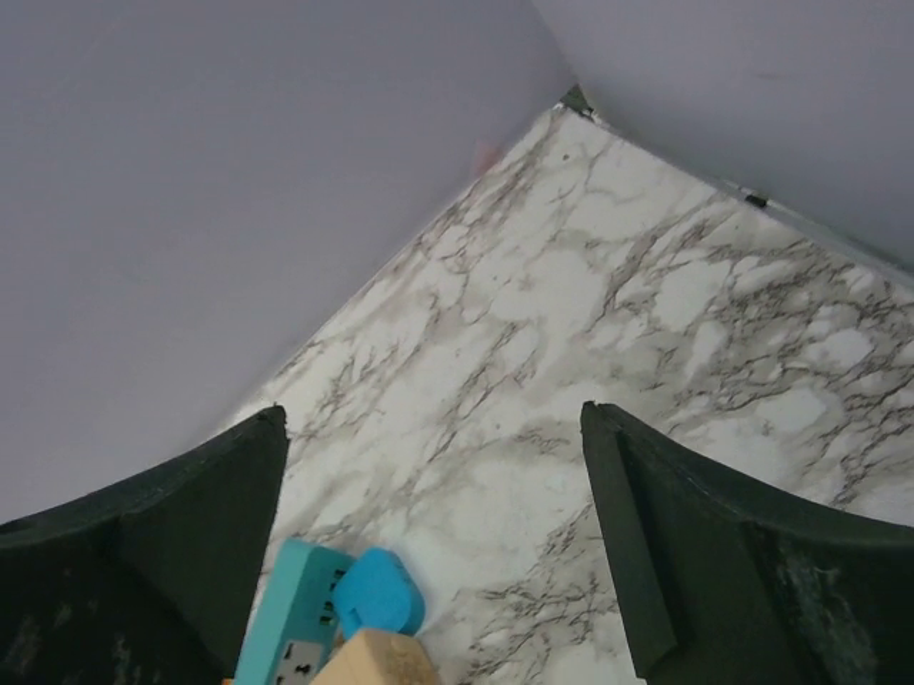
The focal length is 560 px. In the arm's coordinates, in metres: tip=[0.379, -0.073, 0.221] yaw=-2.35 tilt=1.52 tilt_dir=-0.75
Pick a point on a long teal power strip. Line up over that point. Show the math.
Long teal power strip: pixel (287, 648)
Going straight down, the gripper lands at: (681, 584)
Gap right in the picture ≈ -0.246 m
Gap up in the picture ≈ -0.013 m
Picture right, in the arm's axes = (cos(yaw), sin(yaw)) = (cos(-2.35), sin(-2.35)) = (-0.703, -0.711)
Picture up, in the arm's axes = (-sin(yaw), cos(yaw)) = (0.711, -0.703)
Move = gap right × picture right + gap up × picture up = -0.246 × (-0.703, -0.711) + (-0.013) × (0.711, -0.703) = (0.164, 0.184) m
New position = tip + move = (0.379, -0.073) + (0.164, 0.184) = (0.543, 0.111) m
Distance to move = √(0.164² + 0.184²) = 0.246 m
Already lined up (within 0.02 m)? 0.246 ≥ 0.02, so no
